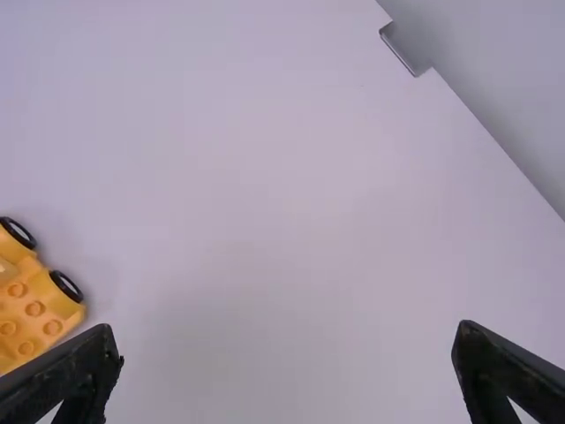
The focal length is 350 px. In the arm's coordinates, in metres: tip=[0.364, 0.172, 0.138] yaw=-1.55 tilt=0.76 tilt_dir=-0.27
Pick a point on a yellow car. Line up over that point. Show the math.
Yellow car: at (41, 306)
Spot straight below the gripper: (225, 323)
Error right in the picture ≈ -0.115 m
Error up in the picture ≈ 0.012 m
Picture right, in the arm's axes = (cos(yaw), sin(yaw)) = (cos(-1.55), sin(-1.55)) = (0.021, -1.000)
Picture up, in the arm's axes = (-sin(yaw), cos(yaw)) = (1.000, 0.021)
Move = error right * picture right + error up * picture up = -0.115 * (0.021, -1.000) + 0.012 * (1.000, 0.021) = (0.010, 0.115) m
Target = tip + move = (0.364, 0.172) + (0.010, 0.115) = (0.374, 0.287) m
Distance to move = sqrt(0.010^2 + 0.115^2) = 0.115 m
Already lined up (within 0.02 m)? 0.115 >= 0.02, so no
